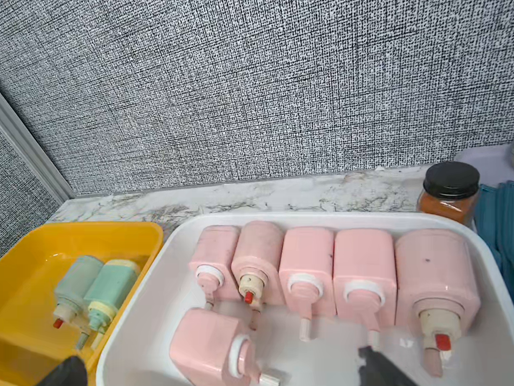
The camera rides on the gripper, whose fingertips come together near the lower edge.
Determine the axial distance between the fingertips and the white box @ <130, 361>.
15.9 cm along the approach axis.

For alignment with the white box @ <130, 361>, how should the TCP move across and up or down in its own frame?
Move the gripper 10.9 cm left and 20.3 cm down.

